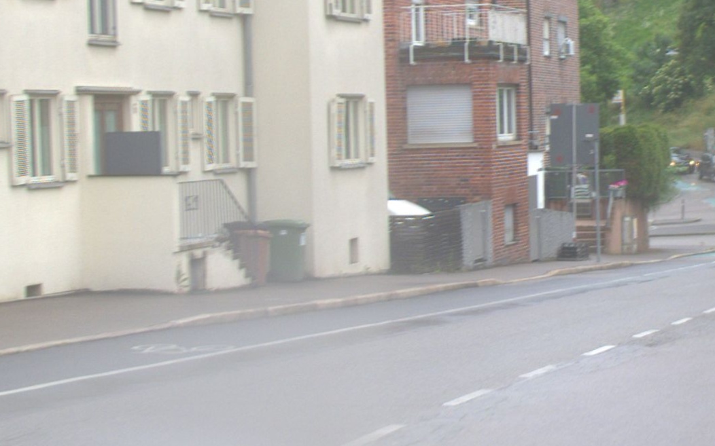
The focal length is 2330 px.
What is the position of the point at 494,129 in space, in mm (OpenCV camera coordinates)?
(3005, -2043, 51136)

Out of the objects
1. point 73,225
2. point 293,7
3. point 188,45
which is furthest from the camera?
point 293,7

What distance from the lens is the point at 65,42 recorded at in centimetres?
3266

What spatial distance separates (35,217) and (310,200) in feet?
32.3

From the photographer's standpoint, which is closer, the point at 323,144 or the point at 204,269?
the point at 204,269

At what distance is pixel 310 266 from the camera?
131 feet

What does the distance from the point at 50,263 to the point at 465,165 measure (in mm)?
20454

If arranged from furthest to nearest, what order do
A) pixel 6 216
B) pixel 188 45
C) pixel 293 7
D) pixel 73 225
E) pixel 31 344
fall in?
pixel 293 7, pixel 188 45, pixel 73 225, pixel 6 216, pixel 31 344

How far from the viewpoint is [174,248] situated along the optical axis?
3357 centimetres

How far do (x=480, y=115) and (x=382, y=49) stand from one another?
26.4 ft

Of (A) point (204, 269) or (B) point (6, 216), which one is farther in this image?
(A) point (204, 269)

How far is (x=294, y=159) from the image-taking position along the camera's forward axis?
4077 cm

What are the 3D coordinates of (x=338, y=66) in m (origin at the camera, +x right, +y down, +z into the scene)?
(-0.32, -2.74, 41.11)

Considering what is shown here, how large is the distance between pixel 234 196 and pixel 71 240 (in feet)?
22.1

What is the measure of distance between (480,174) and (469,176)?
0.27m

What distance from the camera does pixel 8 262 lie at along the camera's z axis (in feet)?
101

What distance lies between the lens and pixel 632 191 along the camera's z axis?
68454 mm

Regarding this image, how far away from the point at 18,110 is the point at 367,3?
12708mm

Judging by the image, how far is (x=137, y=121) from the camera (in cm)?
3526

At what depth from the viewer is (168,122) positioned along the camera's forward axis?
36.3 m

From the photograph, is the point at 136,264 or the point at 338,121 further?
the point at 338,121

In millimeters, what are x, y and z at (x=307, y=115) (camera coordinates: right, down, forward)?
(-867, -1877, 40706)

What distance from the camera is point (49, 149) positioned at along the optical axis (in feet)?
105
